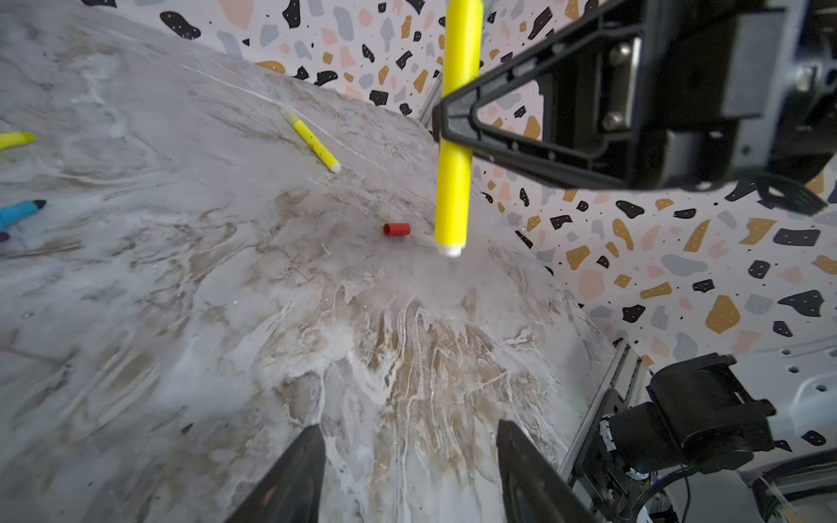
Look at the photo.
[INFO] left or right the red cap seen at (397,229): Left
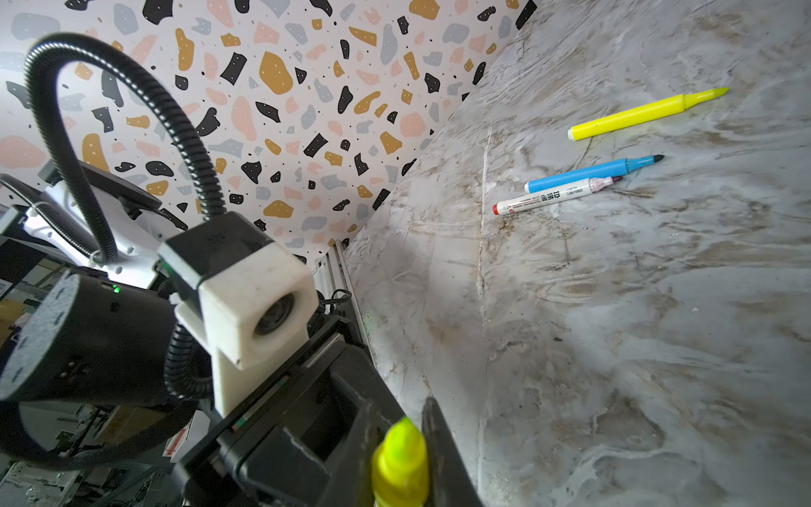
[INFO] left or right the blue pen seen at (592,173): Right
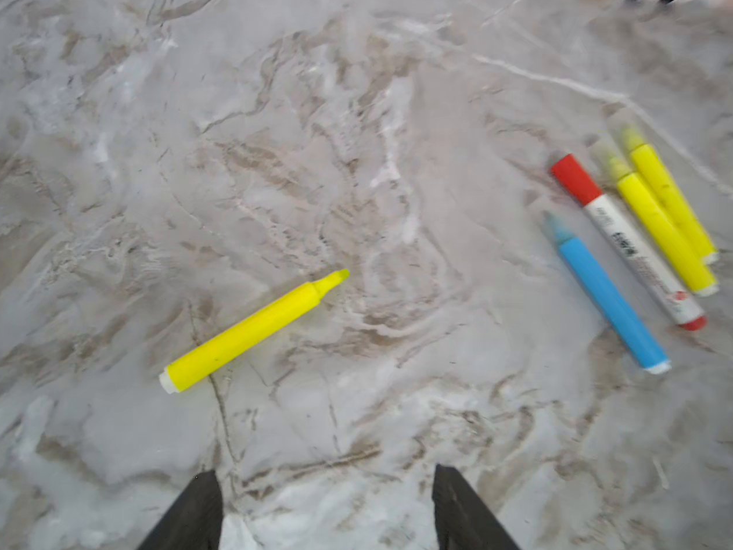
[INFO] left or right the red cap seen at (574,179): Right
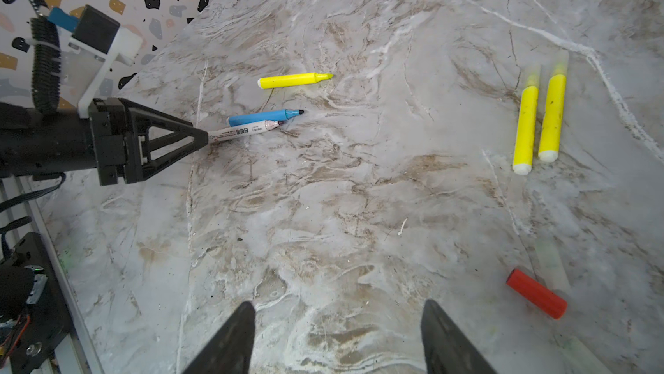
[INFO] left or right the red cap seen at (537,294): Right
